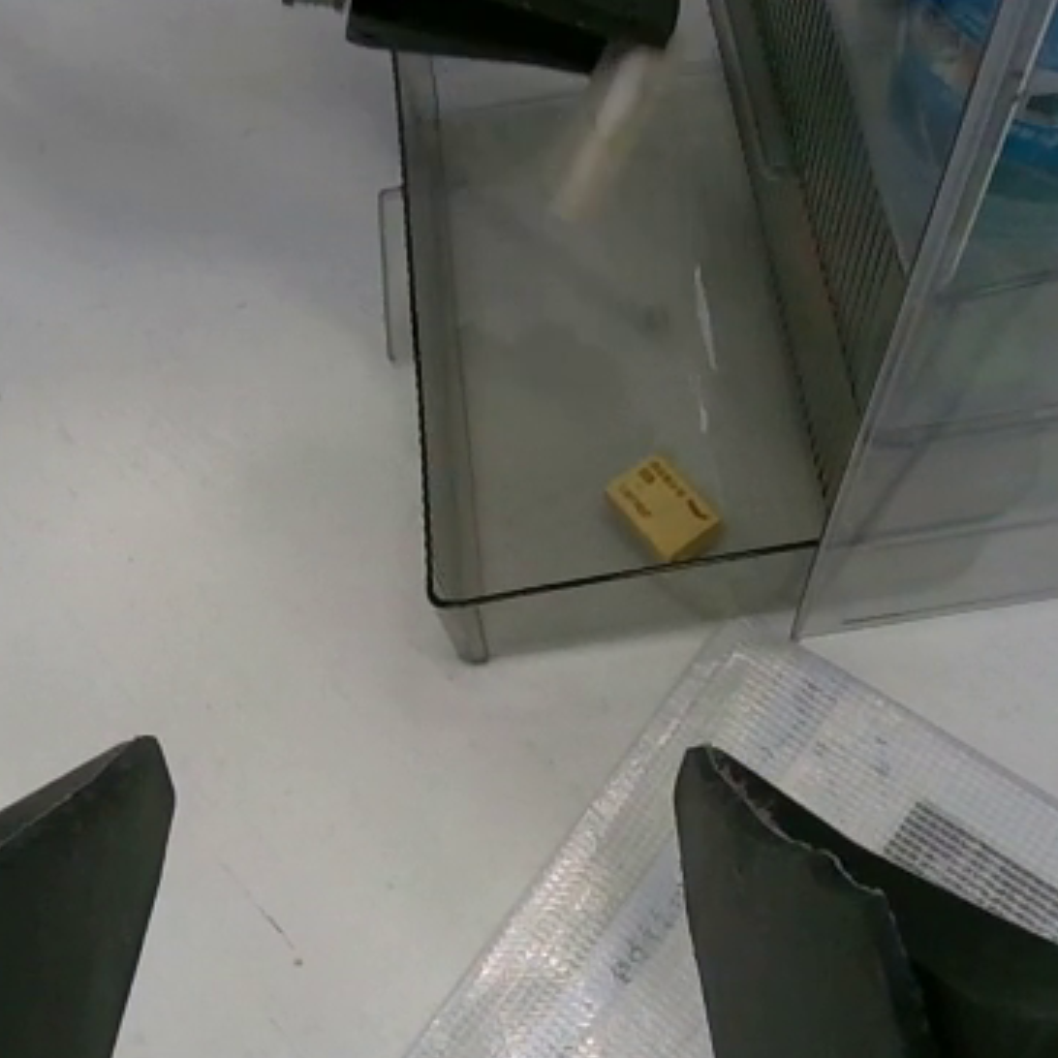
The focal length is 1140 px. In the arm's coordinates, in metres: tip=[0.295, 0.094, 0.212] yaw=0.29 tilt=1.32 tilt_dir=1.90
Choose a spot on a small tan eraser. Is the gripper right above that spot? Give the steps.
Small tan eraser: pixel (652, 492)
Going straight down, the gripper lands at: (526, 987)
Error right in the image ≈ 0.043 m
Error up in the image ≈ 0.149 m
Image right, in the arm's axes = (cos(yaw), sin(yaw)) = (cos(0.29), sin(0.29)) = (0.958, 0.286)
Image up, in the arm's axes = (-sin(yaw), cos(yaw)) = (-0.286, 0.958)
Move = error right × image right + error up × image up = 0.043 × (0.958, 0.286) + 0.149 × (-0.286, 0.958) = (-0.001, 0.155) m
Target = tip + move = (0.295, 0.094) + (-0.001, 0.155) = (0.294, 0.249) m
Distance to move = √((-0.001)² + 0.155²) = 0.155 m
Lined up (within 0.02 m)? 0.155 ≥ 0.02, so no
